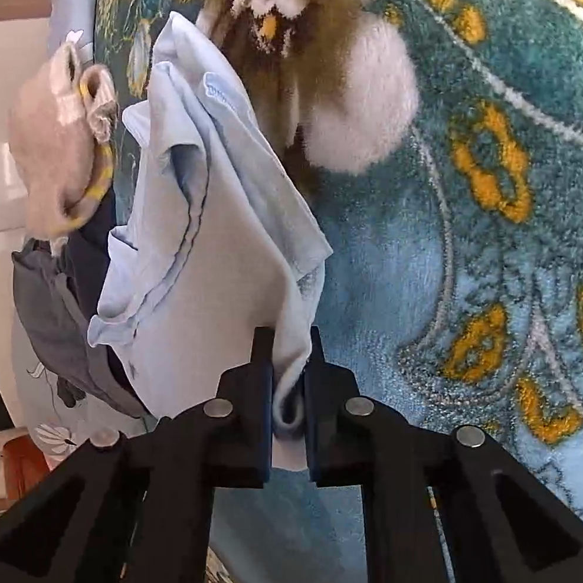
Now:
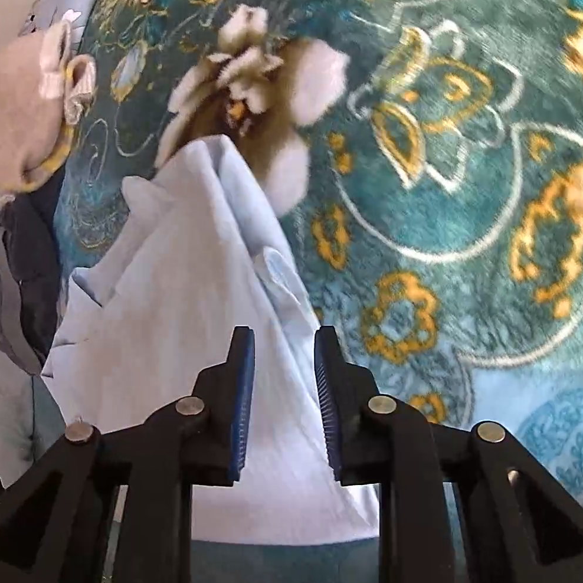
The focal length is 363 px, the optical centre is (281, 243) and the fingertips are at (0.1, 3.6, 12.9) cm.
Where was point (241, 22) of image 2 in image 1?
out of view
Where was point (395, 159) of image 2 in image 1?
out of view
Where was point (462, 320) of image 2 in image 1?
out of view
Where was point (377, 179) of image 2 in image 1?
[542, 34]
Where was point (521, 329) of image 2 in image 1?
out of view
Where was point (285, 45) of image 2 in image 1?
out of view
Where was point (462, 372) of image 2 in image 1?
out of view
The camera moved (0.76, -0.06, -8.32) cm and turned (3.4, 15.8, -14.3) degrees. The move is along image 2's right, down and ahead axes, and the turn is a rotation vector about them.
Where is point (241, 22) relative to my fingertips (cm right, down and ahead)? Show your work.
Match in image 1: out of view, so can't triangulate
Depth: about 21.9 cm
Right of the camera: about -2.8 cm
Down from the camera: about -15.5 cm
Offset = (right, down, depth) - fingertips = (-2.8, -15.5, 21.9) - (0.1, 3.6, 12.9) = (-2.9, -19.1, 9.0) cm
Between the fingers? no
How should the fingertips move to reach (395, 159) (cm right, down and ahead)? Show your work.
Match in image 1: out of view, so can't triangulate
Depth: about 15.1 cm
Right of the camera: about 5.0 cm
Down from the camera: about -3.7 cm
Offset = (right, down, depth) - fingertips = (5.0, -3.7, 15.1) - (0.1, 3.6, 12.9) = (4.9, -7.3, 2.2) cm
Between the fingers? no
